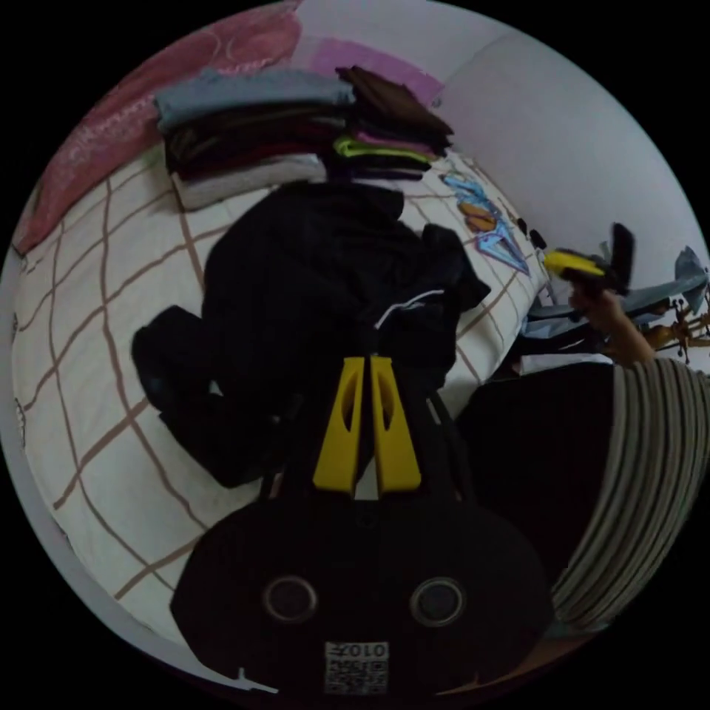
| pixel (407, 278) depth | 0.393 meters |
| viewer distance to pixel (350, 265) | 0.342 meters |
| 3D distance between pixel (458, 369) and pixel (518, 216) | 1.664 meters |
